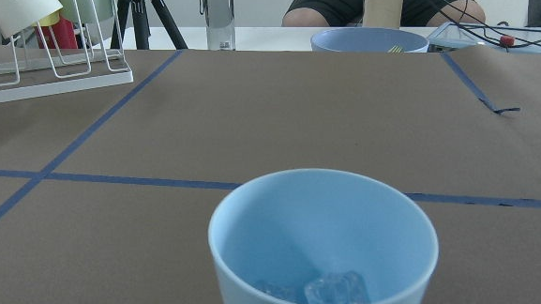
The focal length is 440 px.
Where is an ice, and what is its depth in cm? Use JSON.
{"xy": [334, 290], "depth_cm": 18.8}
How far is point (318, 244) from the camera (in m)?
0.193
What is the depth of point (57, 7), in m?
0.497
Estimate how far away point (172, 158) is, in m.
0.384
